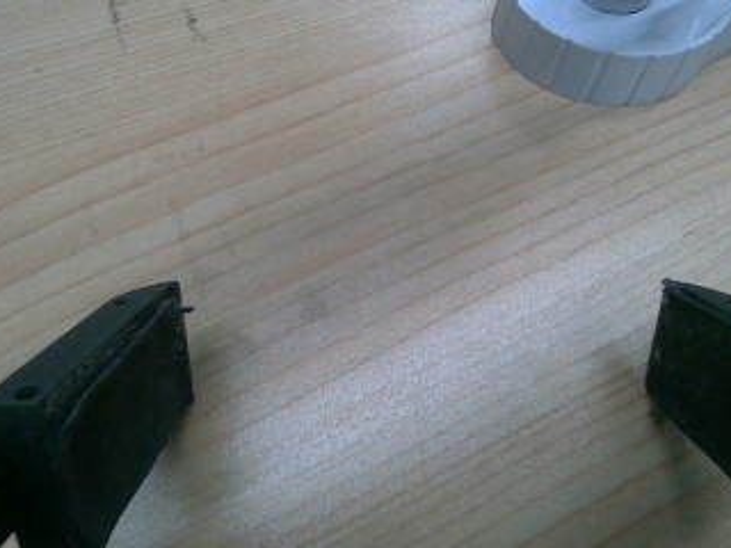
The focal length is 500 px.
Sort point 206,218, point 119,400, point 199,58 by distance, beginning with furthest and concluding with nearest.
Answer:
point 199,58 → point 206,218 → point 119,400

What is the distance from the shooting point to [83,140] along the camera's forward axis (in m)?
0.125

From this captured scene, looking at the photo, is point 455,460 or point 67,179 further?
point 67,179

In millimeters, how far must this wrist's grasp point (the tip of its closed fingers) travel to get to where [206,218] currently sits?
50

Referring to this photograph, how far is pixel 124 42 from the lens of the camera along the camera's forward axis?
14.1 cm

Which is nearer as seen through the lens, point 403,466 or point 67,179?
point 403,466

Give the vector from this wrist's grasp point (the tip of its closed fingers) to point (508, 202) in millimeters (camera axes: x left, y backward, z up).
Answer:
(-24, -2, 24)

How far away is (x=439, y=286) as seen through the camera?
0.349 feet

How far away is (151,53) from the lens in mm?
139

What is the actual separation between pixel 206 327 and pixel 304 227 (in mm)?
31

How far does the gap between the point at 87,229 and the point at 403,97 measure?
3.31 inches

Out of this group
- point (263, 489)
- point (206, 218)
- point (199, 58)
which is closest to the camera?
point (263, 489)

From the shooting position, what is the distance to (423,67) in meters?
0.136

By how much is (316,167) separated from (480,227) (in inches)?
1.64

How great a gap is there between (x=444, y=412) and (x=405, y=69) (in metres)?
0.092

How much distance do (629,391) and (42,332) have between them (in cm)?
11.9

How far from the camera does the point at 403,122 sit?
12.7 centimetres

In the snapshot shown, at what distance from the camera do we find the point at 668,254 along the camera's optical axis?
109mm

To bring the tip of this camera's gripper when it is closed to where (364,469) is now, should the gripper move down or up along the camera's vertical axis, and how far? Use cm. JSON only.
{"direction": "down", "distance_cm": 2.8}

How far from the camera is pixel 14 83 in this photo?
135 millimetres

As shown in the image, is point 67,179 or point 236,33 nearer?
point 67,179

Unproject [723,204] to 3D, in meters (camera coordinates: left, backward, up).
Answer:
(-0.083, -0.115, 0.016)

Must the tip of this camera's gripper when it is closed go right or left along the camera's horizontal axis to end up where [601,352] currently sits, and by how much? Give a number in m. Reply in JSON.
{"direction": "right", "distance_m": 0.038}

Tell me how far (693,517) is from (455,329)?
52 mm

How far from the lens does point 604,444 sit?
91 mm

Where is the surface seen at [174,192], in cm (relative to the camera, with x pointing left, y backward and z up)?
(4.5, -11.8, 1.9)

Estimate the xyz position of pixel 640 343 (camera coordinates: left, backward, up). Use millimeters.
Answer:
(-56, -100, -14)
